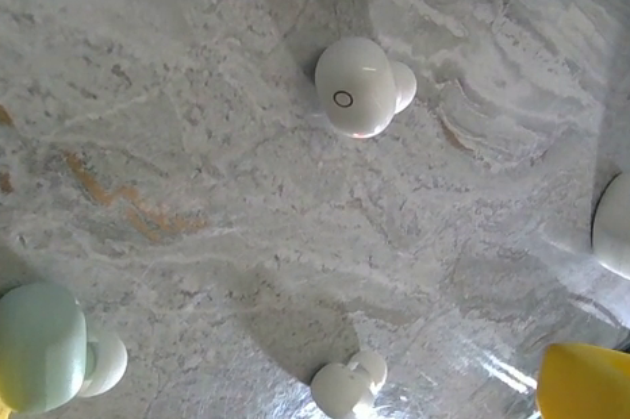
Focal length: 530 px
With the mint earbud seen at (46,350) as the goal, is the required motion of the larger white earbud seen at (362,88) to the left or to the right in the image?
Left.
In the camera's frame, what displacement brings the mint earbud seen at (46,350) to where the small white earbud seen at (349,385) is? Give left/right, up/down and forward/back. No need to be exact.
6 cm to the right, 3 cm down and 7 cm forward.
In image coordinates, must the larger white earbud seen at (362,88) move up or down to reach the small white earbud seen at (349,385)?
Down.
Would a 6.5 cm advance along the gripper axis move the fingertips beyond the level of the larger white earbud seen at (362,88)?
Yes.
